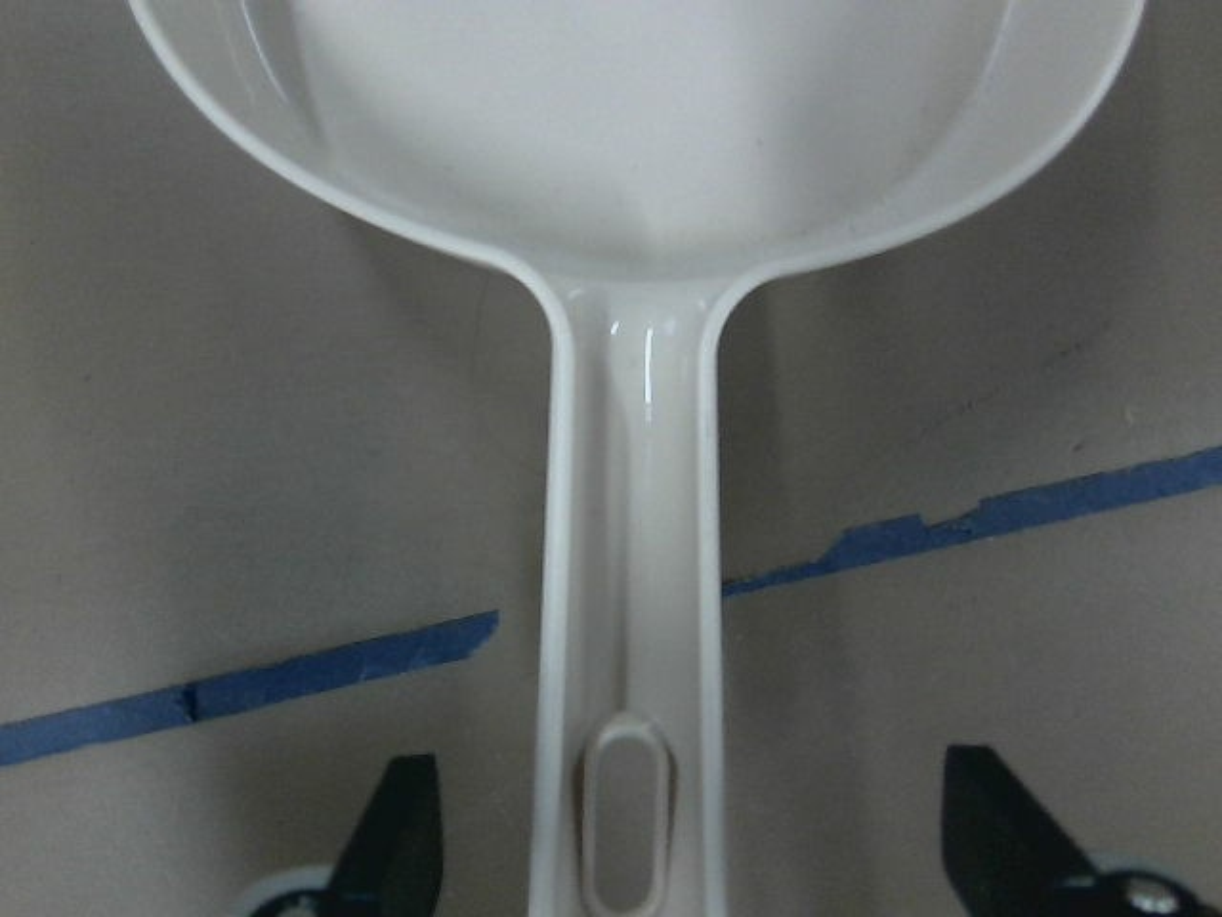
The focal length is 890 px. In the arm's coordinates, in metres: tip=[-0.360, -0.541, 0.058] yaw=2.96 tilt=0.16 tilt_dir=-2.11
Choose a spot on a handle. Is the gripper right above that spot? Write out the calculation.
Handle: pixel (632, 574)
Going straight down, the gripper lands at: (684, 779)
Gap right in the picture ≈ -0.009 m
Gap up in the picture ≈ 0.038 m
Picture right, in the arm's axes = (cos(yaw), sin(yaw)) = (cos(2.96), sin(2.96)) = (-0.984, 0.181)
Picture up, in the arm's axes = (-sin(yaw), cos(yaw)) = (-0.181, -0.984)
Move = gap right · picture right + gap up · picture up = -0.009 · (-0.984, 0.181) + 0.038 · (-0.181, -0.984) = (0.002, -0.039) m
New position = tip + move = (-0.360, -0.541) + (0.002, -0.039) = (-0.358, -0.580) m
Distance to move = √(0.002² + (-0.039)²) = 0.039 m
Lined up (within 0.02 m)? 0.039 ≥ 0.02, so no
